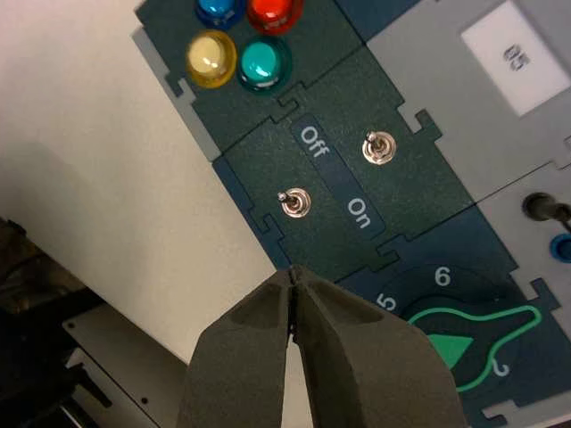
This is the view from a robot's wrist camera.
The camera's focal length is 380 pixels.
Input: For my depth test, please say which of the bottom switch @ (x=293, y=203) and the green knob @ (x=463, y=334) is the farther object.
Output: The bottom switch
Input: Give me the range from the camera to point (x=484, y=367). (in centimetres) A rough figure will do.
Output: 18 cm
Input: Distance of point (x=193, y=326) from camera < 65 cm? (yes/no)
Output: Yes
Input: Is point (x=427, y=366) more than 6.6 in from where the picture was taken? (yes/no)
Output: No
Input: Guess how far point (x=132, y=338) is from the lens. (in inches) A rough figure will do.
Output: 21 in
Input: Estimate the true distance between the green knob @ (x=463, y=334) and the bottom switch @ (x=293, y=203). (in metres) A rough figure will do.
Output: 0.11 m
